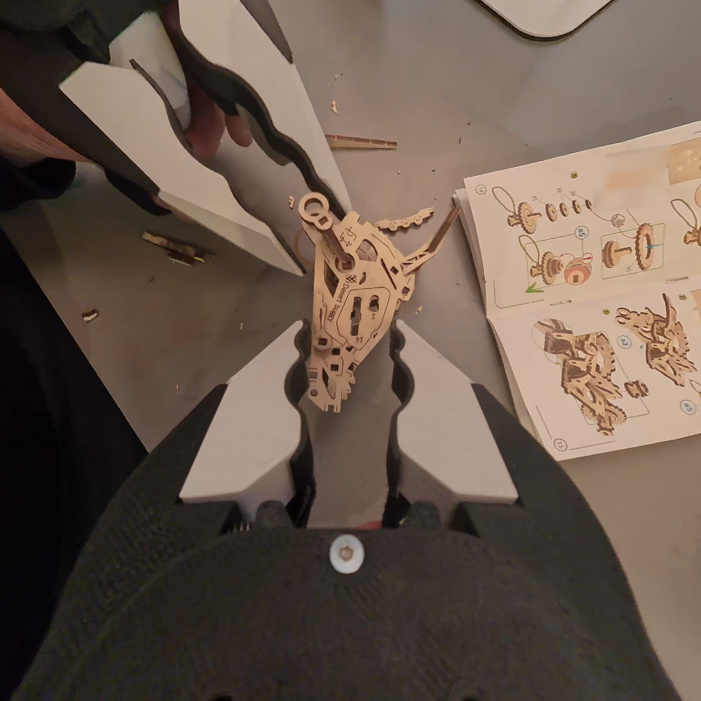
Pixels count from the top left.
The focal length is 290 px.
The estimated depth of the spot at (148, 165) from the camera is four inches.
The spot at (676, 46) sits eight inches from the camera.
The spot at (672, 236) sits seven inches from the camera.
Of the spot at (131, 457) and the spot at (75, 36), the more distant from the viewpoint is the spot at (131, 457).
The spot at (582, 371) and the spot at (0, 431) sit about thirteen inches from each other.
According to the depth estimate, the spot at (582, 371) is six inches from the camera.
